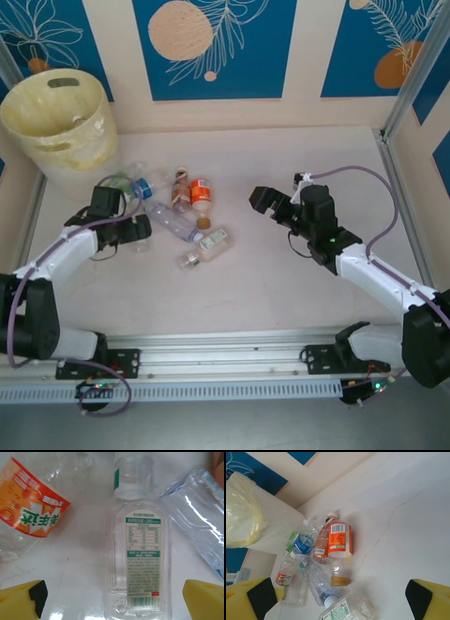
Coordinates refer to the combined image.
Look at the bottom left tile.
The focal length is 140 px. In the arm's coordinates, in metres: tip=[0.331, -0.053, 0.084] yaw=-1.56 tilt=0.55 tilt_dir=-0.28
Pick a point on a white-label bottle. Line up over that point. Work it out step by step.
White-label bottle: at (143, 568)
Going straight down, the gripper lands at: (111, 582)
Error right in the picture ≈ 0.023 m
Error up in the picture ≈ 0.011 m
Picture right, in the arm's axes = (cos(yaw), sin(yaw)) = (cos(-1.56), sin(-1.56)) = (0.011, -1.000)
Picture up, in the arm's axes = (-sin(yaw), cos(yaw)) = (1.000, 0.011)
Move = error right × picture right + error up × picture up = 0.023 × (0.011, -1.000) + 0.011 × (1.000, 0.011) = (0.011, -0.023) m
New position = tip + move = (0.331, -0.053) + (0.011, -0.023) = (0.342, -0.076) m
Distance to move = √(0.011² + (-0.023)²) = 0.025 m
Lined up already (within 0.02 m)? 0.025 ≥ 0.02, so no
